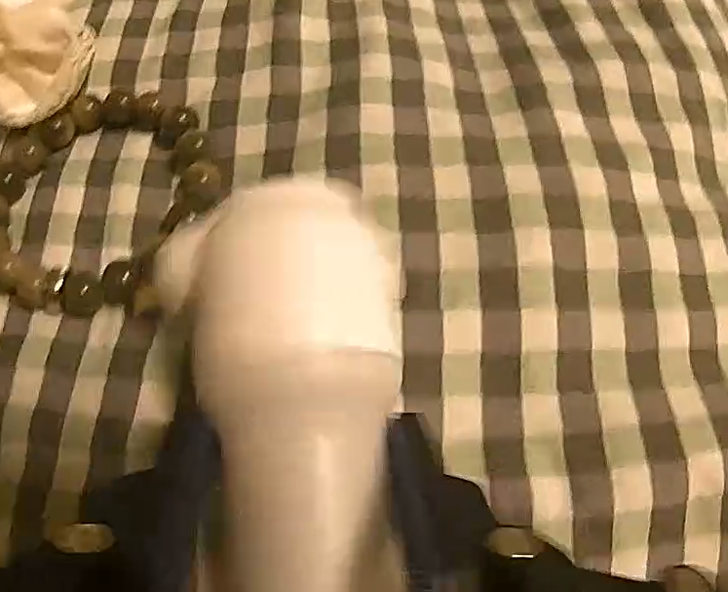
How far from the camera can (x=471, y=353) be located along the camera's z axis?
0.13 meters

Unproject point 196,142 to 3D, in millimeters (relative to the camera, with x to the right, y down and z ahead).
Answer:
(-47, -43, 159)

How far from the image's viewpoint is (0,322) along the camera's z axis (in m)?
0.14

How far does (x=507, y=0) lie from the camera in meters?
0.18

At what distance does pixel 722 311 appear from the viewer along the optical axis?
13.5 cm

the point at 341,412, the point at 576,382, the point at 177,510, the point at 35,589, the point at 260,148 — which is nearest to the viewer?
the point at 35,589

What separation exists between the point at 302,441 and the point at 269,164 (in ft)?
0.28

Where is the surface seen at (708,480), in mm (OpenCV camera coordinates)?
(81, 43, 117)

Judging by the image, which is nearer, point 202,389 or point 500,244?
point 202,389

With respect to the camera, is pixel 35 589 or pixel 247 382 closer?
pixel 35 589

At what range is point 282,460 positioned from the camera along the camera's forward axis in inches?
3.90

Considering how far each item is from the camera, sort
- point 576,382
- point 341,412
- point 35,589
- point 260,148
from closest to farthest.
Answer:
point 35,589, point 341,412, point 576,382, point 260,148

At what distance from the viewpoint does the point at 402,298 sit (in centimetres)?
13.8

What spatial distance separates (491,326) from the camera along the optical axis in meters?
0.14

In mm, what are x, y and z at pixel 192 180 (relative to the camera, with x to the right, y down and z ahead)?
(-46, -31, 154)

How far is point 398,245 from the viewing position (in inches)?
5.66

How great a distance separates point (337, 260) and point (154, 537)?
6.2cm

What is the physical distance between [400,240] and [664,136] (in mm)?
88

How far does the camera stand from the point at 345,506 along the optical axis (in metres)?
0.10

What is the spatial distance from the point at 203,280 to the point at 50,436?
0.06m

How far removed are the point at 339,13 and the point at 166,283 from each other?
0.11 meters

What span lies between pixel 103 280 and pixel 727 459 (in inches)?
6.43

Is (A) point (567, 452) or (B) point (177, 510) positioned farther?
(A) point (567, 452)
